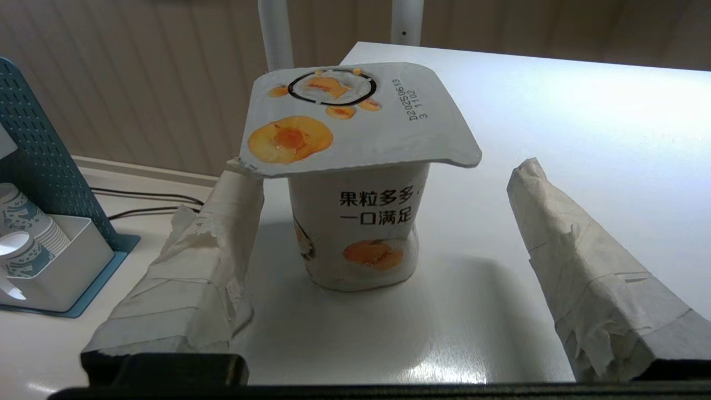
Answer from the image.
Which one's nearer, the point at (577, 25) or the point at (72, 198)? Reply in plain English.
Answer: It looks like the point at (577, 25) is nearer.
Does the point at (157, 116) lie farther from the camera than the point at (209, 49)? Yes or no?
Answer: yes
What's the camera depth reading for the point at (59, 295)? Reply in plain English.
Answer: It's about 24.4 inches away.
Find the distance between the point at (577, 25) and the point at (209, 49). Reply in plain English.
Answer: The distance is about 24.0 inches.
What's the depth of the point at (28, 50) in this frame? Reply in plain English.
Answer: Looks like 30.2 inches.
Where along the depth axis is the point at (123, 111), counting from the camera? Reply in plain English.
Answer: About 32.3 inches.
How far apart are the point at (72, 198) and the point at (157, 116) in real space, point to point? Reply in plain English.
Answer: Roughly 10.3 inches in a straight line.
